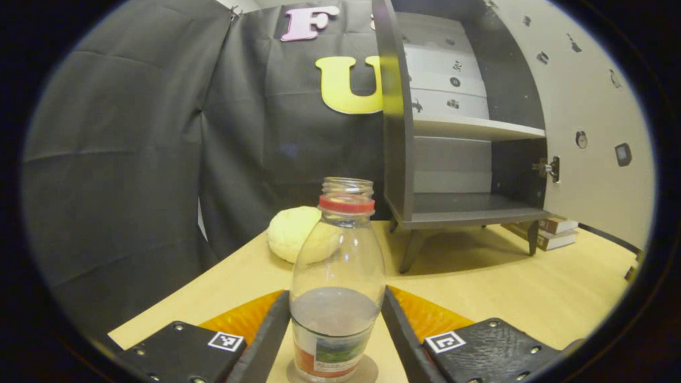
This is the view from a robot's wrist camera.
Taking depth into account, the point at [238, 286] and the point at [191, 81] are 37.3 in apart.
Taking depth into account, the point at [223, 164] and the point at [479, 236] are 40.4 in apart.
Taking depth into account, the point at [340, 256] and the point at [494, 195] are 26.3 in apart.
The camera's distance to the point at [238, 286] comes out to 14.6 in.
The camera is separated from the point at [191, 81] by 25.7 in.
